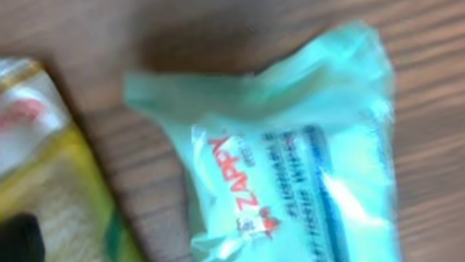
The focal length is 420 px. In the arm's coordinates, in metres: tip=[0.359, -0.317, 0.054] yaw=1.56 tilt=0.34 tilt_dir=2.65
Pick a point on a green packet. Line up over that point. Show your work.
Green packet: pixel (278, 132)
Where the gripper would land: (238, 192)
Error right in the picture ≈ 0.011 m
Error up in the picture ≈ 0.018 m
Picture right, in the arm's axes = (cos(yaw), sin(yaw)) = (cos(1.56), sin(1.56)) = (0.011, 1.000)
Picture up, in the arm's axes = (-sin(yaw), cos(yaw)) = (-1.000, 0.011)
Move = error right * picture right + error up * picture up = 0.011 * (0.011, 1.000) + 0.018 * (-1.000, 0.011) = (-0.018, 0.011) m
Goal = tip + move = (0.359, -0.317) + (-0.018, 0.011) = (0.341, -0.306) m
Length of the move = sqrt((-0.018)^2 + 0.011^2) = 0.021 m
Already lined up (within 0.02 m)? 0.021 >= 0.02, so no
